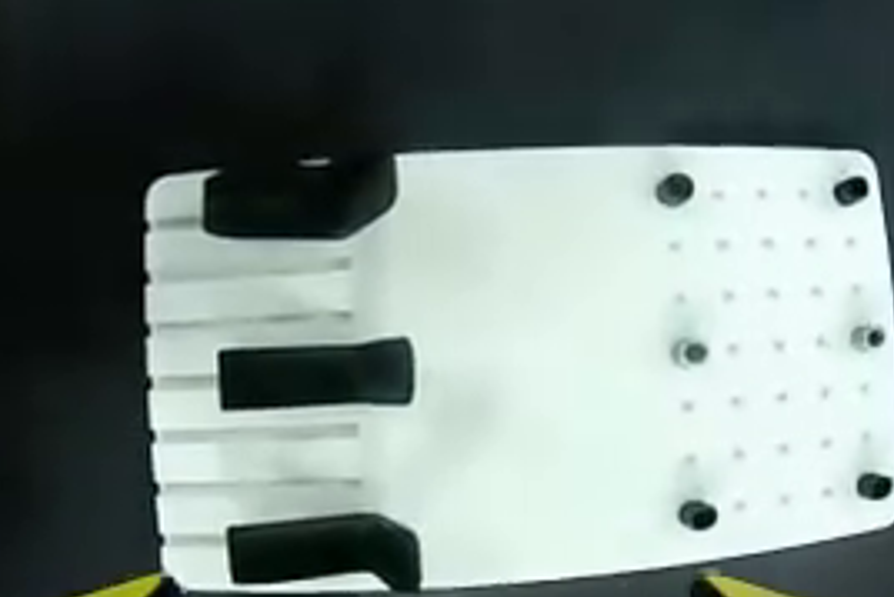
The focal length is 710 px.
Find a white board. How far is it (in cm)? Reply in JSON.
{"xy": [548, 455], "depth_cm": 24.7}
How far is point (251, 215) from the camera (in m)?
0.224
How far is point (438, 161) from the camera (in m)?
0.251
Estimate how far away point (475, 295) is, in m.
0.249
